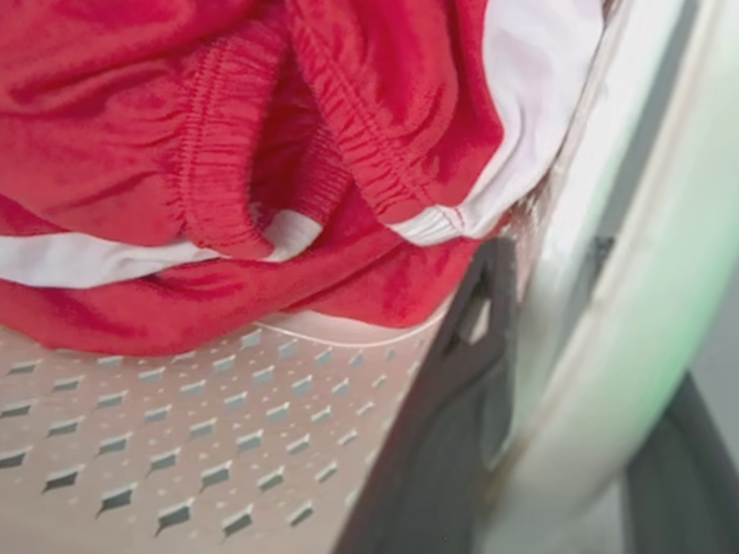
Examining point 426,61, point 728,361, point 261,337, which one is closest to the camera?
point 426,61

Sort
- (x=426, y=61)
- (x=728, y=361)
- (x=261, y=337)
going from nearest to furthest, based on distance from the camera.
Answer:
(x=426, y=61)
(x=261, y=337)
(x=728, y=361)

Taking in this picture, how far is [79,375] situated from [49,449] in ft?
0.102

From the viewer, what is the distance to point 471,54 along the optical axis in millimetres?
169

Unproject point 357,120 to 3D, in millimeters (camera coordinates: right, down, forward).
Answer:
(-3, -40, 178)

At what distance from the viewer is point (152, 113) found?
193 mm

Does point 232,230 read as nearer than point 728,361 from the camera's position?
Yes

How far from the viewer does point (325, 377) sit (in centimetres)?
22.2

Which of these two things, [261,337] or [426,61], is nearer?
[426,61]

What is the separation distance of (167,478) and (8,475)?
3.4 centimetres

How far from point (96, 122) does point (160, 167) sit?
2.1 centimetres

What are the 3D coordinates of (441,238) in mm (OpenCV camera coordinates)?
(20, -11, 193)

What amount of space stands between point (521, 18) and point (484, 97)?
0.023 metres

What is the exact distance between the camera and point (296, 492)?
0.618 feet

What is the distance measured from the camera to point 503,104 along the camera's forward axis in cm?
16.6

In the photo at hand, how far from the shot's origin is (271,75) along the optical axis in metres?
0.187

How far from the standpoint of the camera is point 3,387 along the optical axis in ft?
0.700

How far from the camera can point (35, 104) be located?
0.198m

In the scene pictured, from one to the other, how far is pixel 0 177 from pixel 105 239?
1.21 inches

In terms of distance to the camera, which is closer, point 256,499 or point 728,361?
point 256,499

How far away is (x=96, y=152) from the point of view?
199 mm

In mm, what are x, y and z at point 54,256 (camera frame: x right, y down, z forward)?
(-88, -7, 222)
